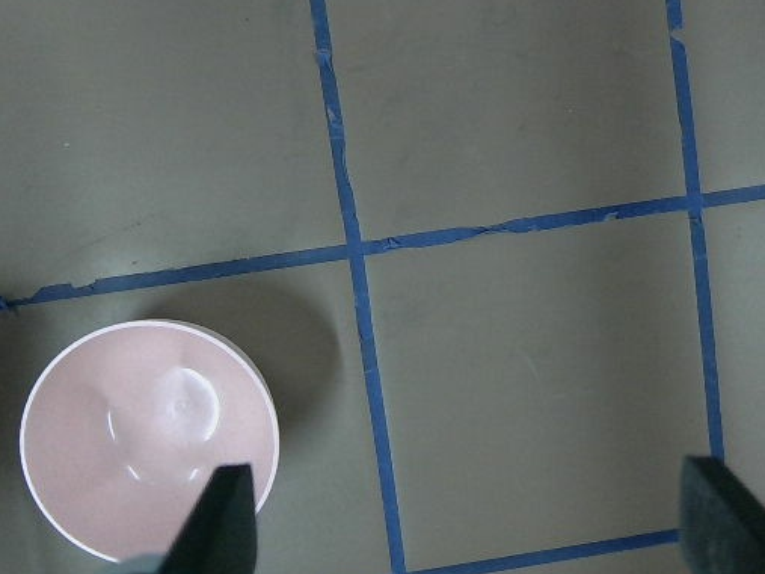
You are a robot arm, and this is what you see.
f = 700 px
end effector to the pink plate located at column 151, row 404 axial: 0.30 m
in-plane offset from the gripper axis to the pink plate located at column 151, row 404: 0.19 m left and 0.09 m down
